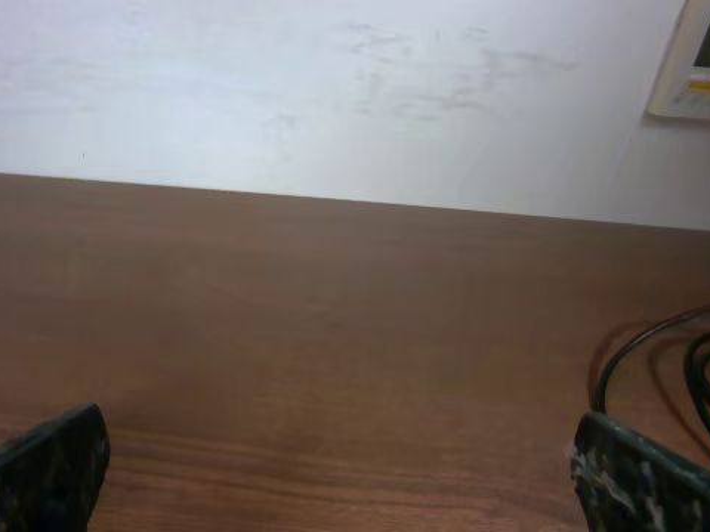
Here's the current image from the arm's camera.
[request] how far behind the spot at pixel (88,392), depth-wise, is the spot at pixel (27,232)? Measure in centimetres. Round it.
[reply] 18 centimetres
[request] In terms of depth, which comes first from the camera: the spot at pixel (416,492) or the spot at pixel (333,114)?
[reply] The spot at pixel (416,492)
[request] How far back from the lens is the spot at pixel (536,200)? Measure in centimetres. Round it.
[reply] 62 centimetres
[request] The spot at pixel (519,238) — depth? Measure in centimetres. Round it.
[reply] 57 centimetres
